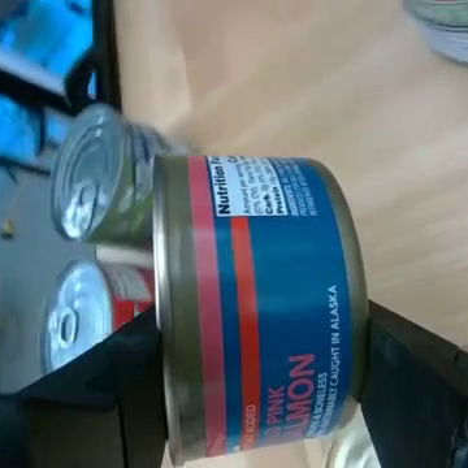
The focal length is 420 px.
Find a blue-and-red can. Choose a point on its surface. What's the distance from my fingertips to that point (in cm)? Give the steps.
Where the fingertips would meet: at (270, 311), depth ≈ 11.0 cm
Blue-and-red can: at (260, 304), depth ≈ 8.5 cm
Forward = object depth - fingertip depth = 8.5 - 11.0 = -2.5 cm
Right of the fingertips ≈ -0.4 cm
Down from the fingertips ≈ -0.6 cm
Straight-line distance = √(forward² + right² + down²) = √((-2.5)² + (-0.4)² + (-0.6)²) = 2.6 cm
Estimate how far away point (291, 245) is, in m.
0.090
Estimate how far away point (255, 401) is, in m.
0.088
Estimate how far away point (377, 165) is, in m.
0.202
